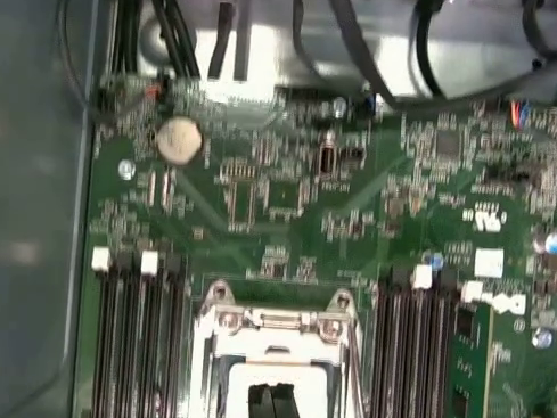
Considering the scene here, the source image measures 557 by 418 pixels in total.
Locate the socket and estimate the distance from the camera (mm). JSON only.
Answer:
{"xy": [213, 332], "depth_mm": 198}

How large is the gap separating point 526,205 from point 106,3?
0.22 m

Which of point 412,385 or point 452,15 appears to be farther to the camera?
point 452,15

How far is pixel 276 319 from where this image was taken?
7.89 inches

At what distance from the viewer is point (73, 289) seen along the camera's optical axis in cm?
19.3

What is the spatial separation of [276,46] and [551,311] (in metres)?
0.18

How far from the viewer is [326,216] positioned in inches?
8.26

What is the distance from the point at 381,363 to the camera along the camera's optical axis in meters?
0.21

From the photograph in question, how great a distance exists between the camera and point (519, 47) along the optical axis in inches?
9.26

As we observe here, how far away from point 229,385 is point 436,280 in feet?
0.33

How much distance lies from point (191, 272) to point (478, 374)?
0.13m

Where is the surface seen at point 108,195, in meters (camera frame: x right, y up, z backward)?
(-0.078, 0.006, -0.202)

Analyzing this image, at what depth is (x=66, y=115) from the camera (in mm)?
178

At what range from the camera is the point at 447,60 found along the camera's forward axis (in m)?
0.23

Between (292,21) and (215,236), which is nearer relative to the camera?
(215,236)

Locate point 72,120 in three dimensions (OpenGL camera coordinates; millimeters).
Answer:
(-87, 38, -185)

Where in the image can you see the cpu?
(269,376)

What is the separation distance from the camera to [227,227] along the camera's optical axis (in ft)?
0.68

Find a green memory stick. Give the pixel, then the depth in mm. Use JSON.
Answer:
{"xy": [465, 376], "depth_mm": 192}
